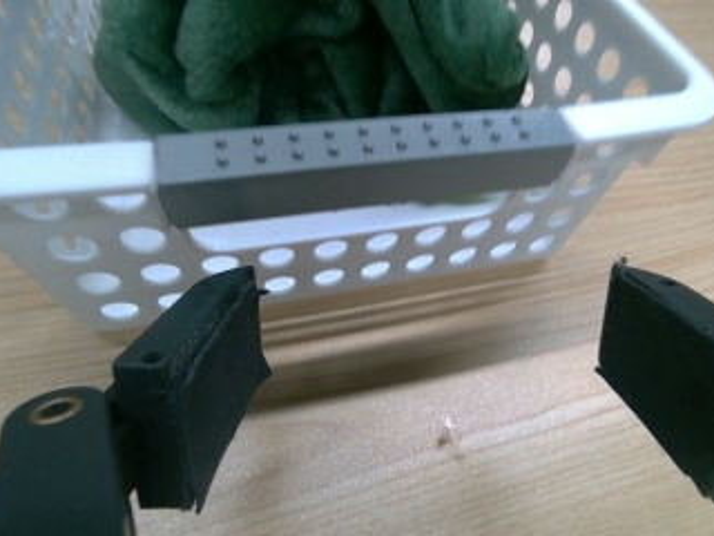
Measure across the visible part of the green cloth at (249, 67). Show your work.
Physical size ≈ 14.2 cm
Edge pixels: (94, 67), (527, 67)
Size in the image = 527 − 94 = 433 px
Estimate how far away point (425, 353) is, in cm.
14.9
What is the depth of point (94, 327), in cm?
13.5
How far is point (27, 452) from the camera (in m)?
0.053
